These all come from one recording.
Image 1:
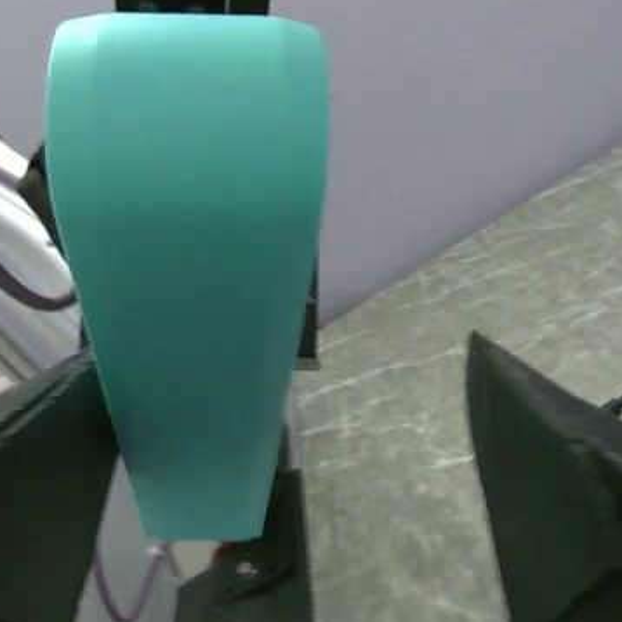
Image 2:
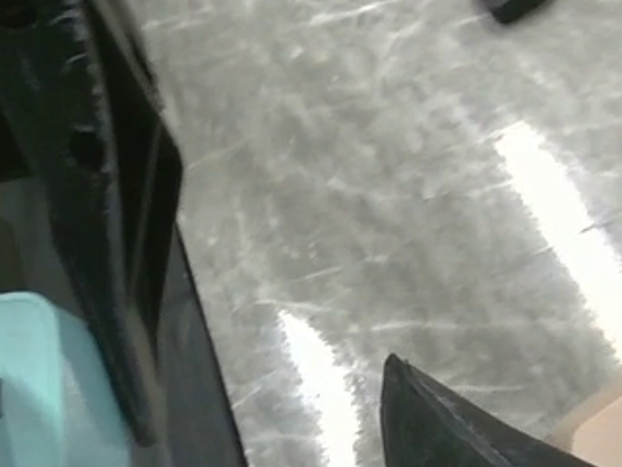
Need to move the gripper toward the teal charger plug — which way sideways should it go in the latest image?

Left

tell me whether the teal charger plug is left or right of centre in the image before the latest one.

Left

